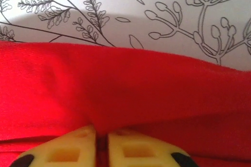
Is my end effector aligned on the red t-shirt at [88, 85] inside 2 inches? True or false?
true
